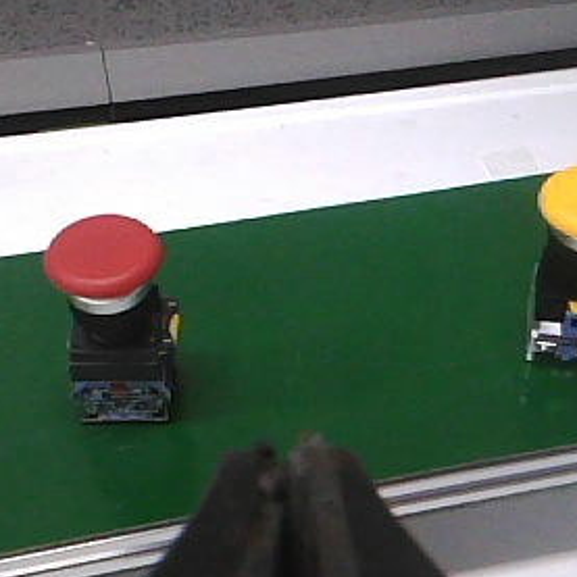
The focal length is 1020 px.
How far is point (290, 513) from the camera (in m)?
0.110
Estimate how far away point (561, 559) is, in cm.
40.8
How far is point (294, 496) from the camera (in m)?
0.110
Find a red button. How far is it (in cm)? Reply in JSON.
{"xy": [105, 255], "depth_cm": 32.6}
